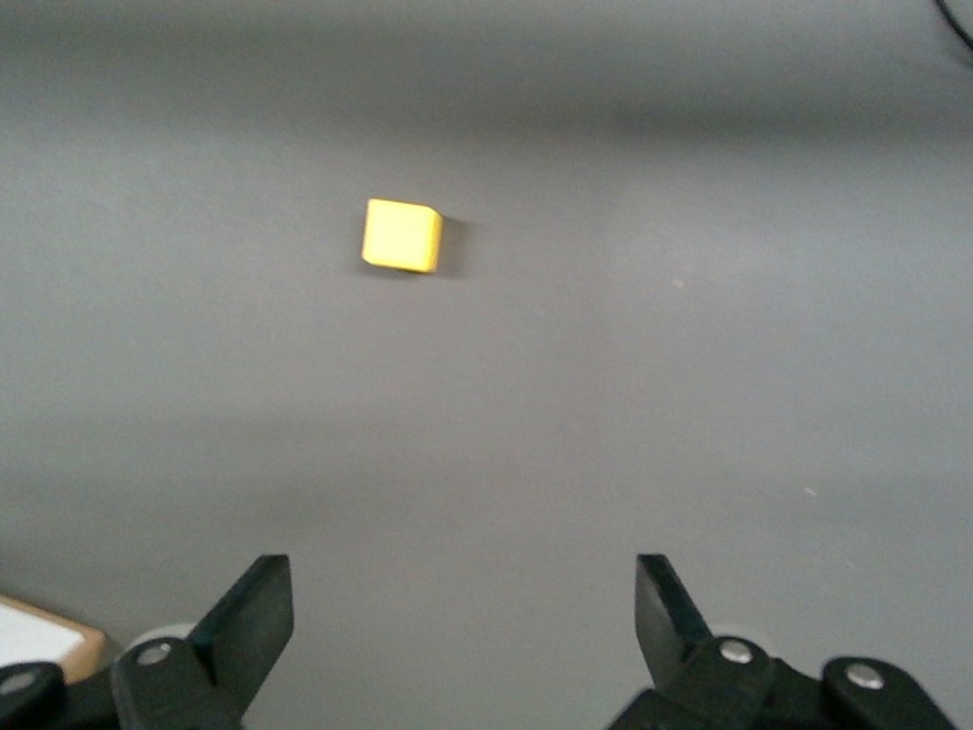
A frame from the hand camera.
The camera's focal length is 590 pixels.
> How wide is the small bright yellow cube block seen at (403, 231) from the gripper's point of view in meters?
0.061
> Looking at this photo, what's the depth of the small bright yellow cube block seen at (403, 231) in meters?
0.470
